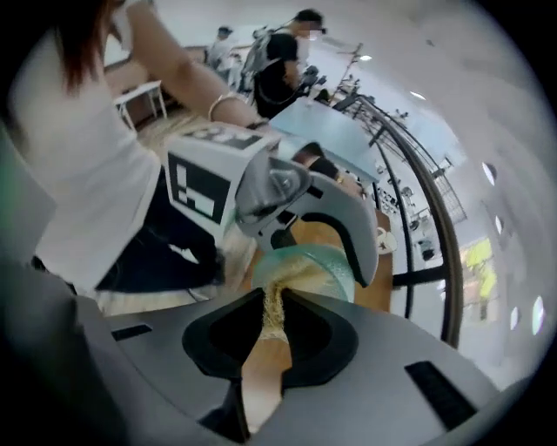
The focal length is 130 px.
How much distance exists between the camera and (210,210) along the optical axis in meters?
0.11

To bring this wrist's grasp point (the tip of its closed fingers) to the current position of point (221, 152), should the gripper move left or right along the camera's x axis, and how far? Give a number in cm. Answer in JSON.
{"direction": "left", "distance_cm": 2.8}

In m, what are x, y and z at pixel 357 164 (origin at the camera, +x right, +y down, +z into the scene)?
(0.520, -0.381, 0.722)

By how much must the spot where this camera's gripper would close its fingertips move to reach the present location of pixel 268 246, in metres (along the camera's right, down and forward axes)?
(-0.001, -0.028, 0.033)

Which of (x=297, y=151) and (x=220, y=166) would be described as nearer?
(x=220, y=166)

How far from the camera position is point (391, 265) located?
0.47 metres

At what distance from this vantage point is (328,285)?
0.268 ft

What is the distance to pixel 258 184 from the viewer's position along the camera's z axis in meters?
0.09

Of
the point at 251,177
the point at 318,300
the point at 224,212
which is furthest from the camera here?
the point at 224,212

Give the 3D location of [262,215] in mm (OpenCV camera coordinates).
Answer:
(-12, -7, 117)

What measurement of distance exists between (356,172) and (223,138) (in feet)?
2.90

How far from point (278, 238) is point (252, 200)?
5.7 centimetres

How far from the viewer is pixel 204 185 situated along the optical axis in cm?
9.4

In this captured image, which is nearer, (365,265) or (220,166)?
(220,166)

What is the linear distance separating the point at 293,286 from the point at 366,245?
0.07m

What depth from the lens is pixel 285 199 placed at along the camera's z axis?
9.8 cm

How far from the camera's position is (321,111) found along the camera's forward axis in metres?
1.09

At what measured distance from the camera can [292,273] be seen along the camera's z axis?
3.30 inches

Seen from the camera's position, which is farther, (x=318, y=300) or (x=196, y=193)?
(x=196, y=193)

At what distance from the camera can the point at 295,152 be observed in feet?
0.34

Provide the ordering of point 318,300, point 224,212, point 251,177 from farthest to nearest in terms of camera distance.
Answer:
point 224,212 > point 251,177 > point 318,300

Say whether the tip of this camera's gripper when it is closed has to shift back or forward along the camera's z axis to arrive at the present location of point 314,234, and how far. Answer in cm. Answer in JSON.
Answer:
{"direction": "forward", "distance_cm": 34.0}

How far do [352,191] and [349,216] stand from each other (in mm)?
20

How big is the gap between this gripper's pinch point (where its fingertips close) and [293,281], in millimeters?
33

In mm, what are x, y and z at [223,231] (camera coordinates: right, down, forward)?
(-50, 7, 119)

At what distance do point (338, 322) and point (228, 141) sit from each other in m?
0.12
